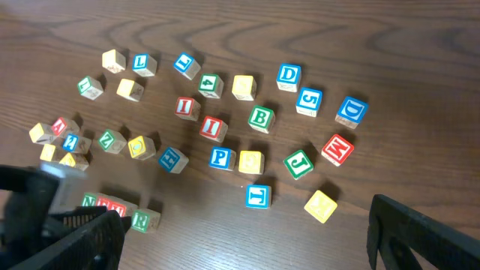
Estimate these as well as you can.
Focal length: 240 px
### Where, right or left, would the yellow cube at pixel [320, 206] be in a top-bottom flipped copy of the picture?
right

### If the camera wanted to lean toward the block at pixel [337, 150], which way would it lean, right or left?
right

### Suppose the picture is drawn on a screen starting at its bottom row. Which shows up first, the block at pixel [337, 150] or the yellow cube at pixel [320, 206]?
the yellow cube

